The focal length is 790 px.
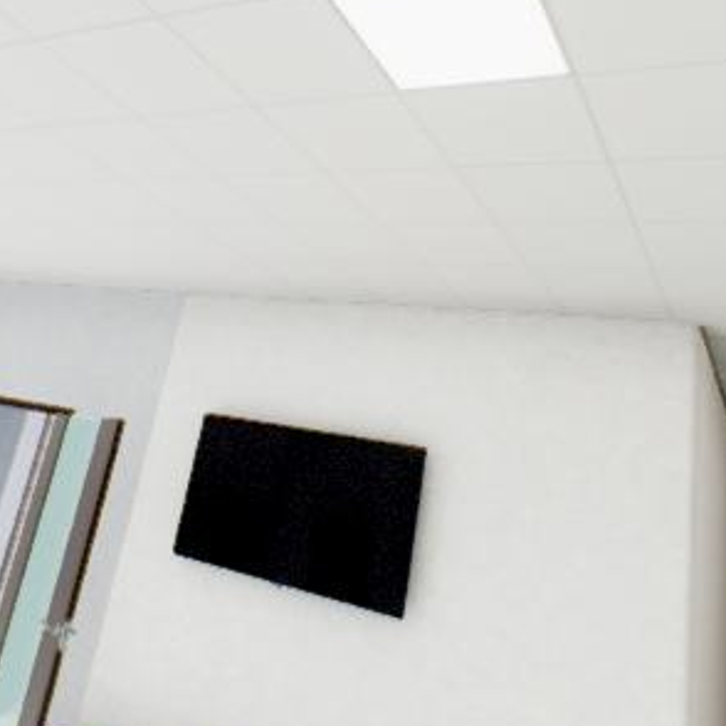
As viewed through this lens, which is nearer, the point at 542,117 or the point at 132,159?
the point at 542,117

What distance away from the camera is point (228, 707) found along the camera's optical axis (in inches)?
178

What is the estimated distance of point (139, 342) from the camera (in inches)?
212

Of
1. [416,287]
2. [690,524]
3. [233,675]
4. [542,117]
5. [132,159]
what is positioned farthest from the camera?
[233,675]

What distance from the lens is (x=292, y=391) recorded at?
4787 millimetres

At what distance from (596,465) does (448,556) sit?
2.79 feet

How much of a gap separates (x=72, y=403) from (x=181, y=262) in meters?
1.60

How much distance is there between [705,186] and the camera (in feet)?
8.22

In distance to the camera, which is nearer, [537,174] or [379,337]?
[537,174]

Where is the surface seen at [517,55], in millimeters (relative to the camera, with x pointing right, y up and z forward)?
(389, 783, 1931)

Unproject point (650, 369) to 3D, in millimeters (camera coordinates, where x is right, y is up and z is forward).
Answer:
(1351, 14, 3997)

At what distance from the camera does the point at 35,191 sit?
369cm

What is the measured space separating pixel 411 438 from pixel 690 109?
8.65 feet

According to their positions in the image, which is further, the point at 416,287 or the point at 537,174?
the point at 416,287

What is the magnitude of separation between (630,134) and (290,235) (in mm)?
1824

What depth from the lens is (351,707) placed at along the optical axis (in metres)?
4.26

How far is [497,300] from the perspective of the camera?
4155 millimetres

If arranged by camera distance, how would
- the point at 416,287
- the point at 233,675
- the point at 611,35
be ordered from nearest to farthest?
the point at 611,35 < the point at 416,287 < the point at 233,675

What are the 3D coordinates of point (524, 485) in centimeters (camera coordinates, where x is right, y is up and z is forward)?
(76, -54, 413)

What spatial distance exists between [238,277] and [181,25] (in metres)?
2.69

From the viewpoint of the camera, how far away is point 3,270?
5.70 metres

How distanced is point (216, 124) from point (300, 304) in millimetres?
2342

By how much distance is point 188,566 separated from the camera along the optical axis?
189 inches
